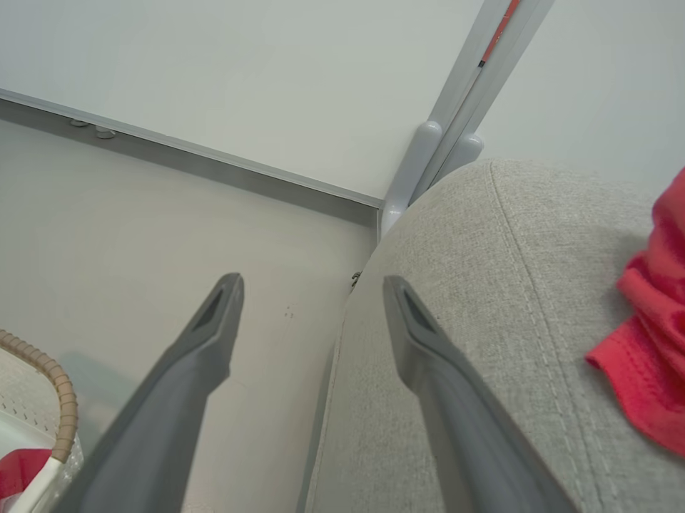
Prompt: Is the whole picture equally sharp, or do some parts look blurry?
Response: The gripper fingers look a bit blurry

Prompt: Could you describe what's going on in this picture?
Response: Two grey gripper fingers reach into view beside a piece of furniture covered in light grey fabric, with red cloth lying on it at the right. At the lower left is part of a white basket with a tan wrapped rim and something red inside. Pale, plain panels fill the background.

Prompt: Which one is deeper in the image, the grey seat at (485, 320) or the spot at pixel (648, 130)?
Response: the spot at pixel (648, 130)

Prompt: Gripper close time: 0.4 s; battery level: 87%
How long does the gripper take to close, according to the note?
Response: 0.4 s

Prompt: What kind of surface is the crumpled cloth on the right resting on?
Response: Light grey upholstery fabric

